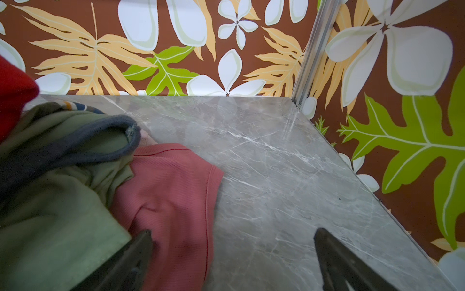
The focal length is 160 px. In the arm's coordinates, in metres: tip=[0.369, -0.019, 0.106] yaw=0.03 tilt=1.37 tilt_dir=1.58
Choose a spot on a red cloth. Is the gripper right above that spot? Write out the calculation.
Red cloth: at (165, 200)
Spot straight below the gripper: (223, 287)
Gap right in the picture ≈ -0.058 m
Gap up in the picture ≈ 0.047 m
Picture right, in the arm's axes = (cos(yaw), sin(yaw)) = (cos(0.03), sin(0.03)) = (1.000, 0.030)
Picture up, in the arm's axes = (-sin(yaw), cos(yaw)) = (-0.030, 1.000)
Move = gap right × picture right + gap up × picture up = -0.058 × (1.000, 0.030) + 0.047 × (-0.030, 1.000) = (-0.059, 0.045) m
Goal = tip + move = (0.369, -0.019) + (-0.059, 0.045) = (0.310, 0.026) m
Distance to move = √((-0.059)² + 0.045²) = 0.074 m
Lined up (within 0.02 m)? 0.074 ≥ 0.02, so no
